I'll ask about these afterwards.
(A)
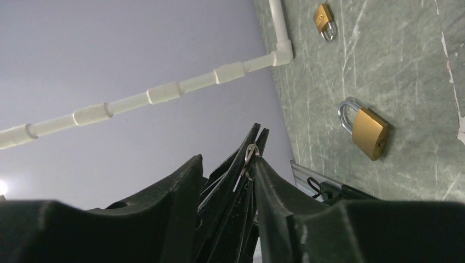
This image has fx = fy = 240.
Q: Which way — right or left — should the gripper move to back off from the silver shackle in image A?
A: left
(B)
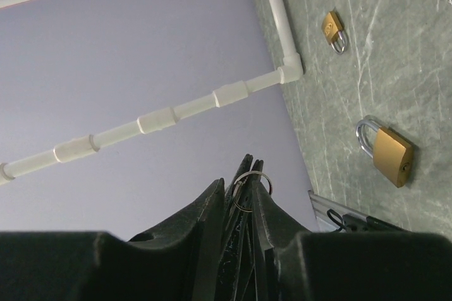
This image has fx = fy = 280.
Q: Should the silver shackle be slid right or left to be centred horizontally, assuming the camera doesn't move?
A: left
